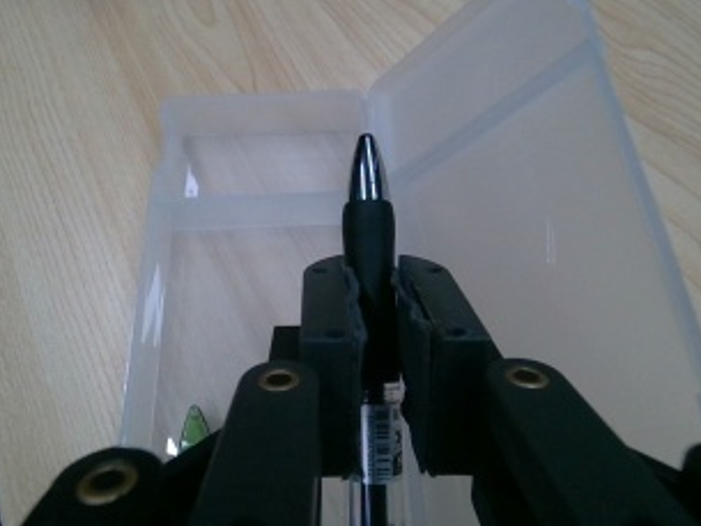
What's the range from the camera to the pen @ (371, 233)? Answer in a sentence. Seen from the camera, the pen @ (371, 233) lies at a depth of 10.0cm.
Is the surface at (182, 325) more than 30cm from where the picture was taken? no
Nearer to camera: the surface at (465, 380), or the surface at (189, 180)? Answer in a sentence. When the surface at (465, 380) and the surface at (189, 180) are compared by distance to the camera, the closer is the surface at (465, 380).
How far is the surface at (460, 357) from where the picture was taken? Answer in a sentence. Looking through the camera, the surface at (460, 357) is about 7.6cm away.
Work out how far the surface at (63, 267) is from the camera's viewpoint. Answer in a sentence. The estimated depth of the surface at (63, 267) from the camera is 16.4cm.
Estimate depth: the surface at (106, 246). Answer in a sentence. Looking through the camera, the surface at (106, 246) is about 16.8cm away.
